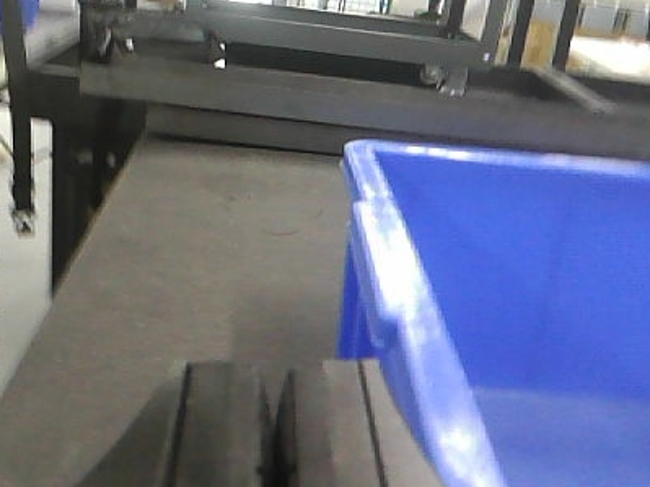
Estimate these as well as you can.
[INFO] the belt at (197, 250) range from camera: 74.4 centimeters.
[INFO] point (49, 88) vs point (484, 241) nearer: Point (484, 241).
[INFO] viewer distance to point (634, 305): 54.2 centimeters.
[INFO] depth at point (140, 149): 100.2 centimeters.
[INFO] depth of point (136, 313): 62.2 centimeters.
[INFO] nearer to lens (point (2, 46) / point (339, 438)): Point (339, 438).
